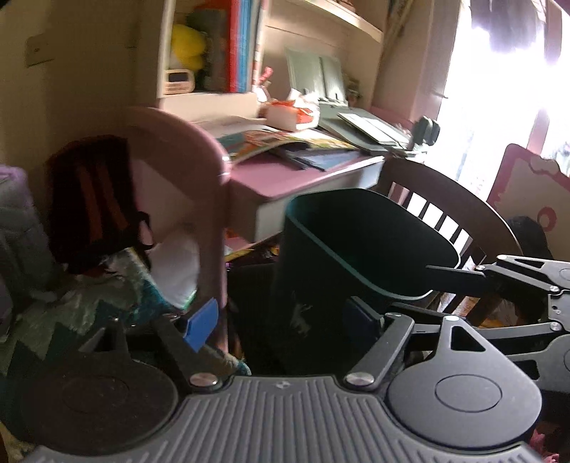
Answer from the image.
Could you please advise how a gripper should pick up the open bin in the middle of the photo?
Grasp it gently by the rim and keep it upright, in case there is anything inside.
Judge whether the pink desk located at column 285, row 175 lies more than 30 centimetres away from the camera. True or false?
True
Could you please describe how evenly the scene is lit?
The lighting is uneven, with a very bright, washed-out window at the upper right and a much darker floor area.
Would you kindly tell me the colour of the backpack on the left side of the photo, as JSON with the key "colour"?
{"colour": "black"}
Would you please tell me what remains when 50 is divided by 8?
A remainder of 2
Which is closest to the camera between the spot at pixel column 122, row 431 and the spot at pixel column 301, row 310?
The spot at pixel column 122, row 431
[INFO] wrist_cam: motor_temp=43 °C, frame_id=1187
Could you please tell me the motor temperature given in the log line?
43 °C
